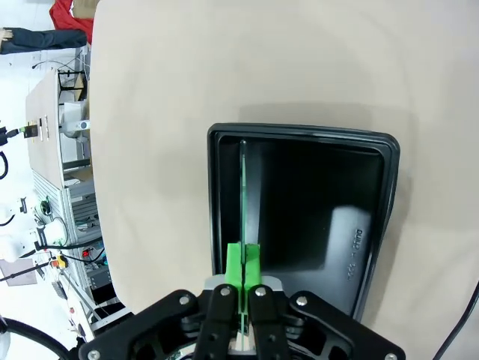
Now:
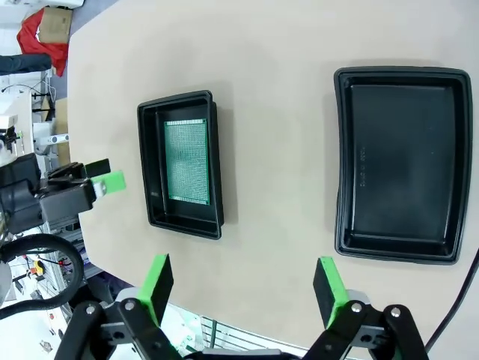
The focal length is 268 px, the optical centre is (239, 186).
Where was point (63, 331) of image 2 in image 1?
[83, 327]
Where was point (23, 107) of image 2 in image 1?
[49, 88]
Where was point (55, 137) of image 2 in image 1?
[84, 123]
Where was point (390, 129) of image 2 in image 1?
out of view
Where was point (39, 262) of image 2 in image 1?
[61, 256]
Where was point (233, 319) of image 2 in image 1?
out of view
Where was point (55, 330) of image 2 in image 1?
[74, 322]
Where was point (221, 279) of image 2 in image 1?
out of view
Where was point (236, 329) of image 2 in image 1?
out of view
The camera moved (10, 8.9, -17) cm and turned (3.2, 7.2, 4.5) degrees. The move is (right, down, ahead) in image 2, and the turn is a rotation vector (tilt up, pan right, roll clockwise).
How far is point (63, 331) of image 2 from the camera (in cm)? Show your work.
Match in image 1: (83, 327)
Lens distortion: too large to triangulate
Depth: about 136.9 cm
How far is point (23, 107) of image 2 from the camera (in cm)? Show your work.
Match in image 1: (49, 88)
Lens distortion: too large to triangulate
Depth: about 111.2 cm
